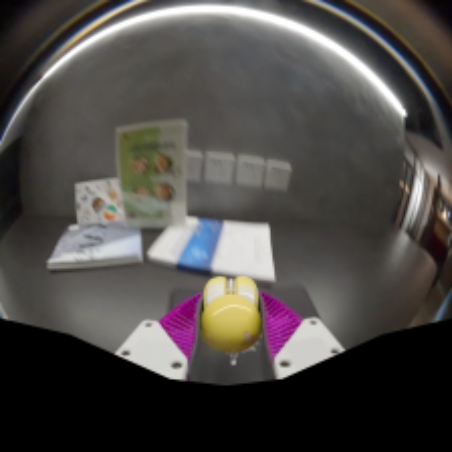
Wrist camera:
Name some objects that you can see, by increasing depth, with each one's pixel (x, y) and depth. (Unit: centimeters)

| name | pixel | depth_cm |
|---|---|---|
| white and blue book | [101, 245] | 39.2 |
| green and white sign | [150, 156] | 42.9 |
| white and blue book | [218, 247] | 45.3 |
| small white card | [101, 200] | 49.2 |
| white wall socket | [194, 160] | 52.2 |
| white wall socket | [218, 168] | 54.3 |
| white wall socket | [251, 168] | 55.4 |
| white wall socket | [277, 176] | 57.8 |

